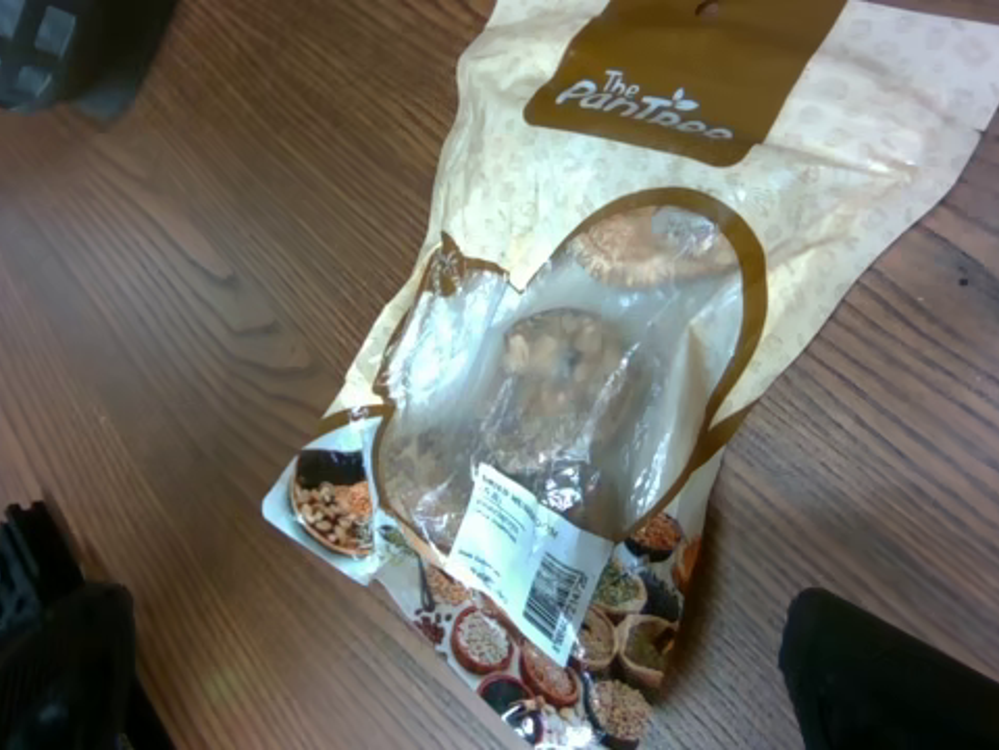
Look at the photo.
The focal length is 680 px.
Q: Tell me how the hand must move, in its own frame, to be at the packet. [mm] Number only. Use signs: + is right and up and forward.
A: (63, 51, 117)
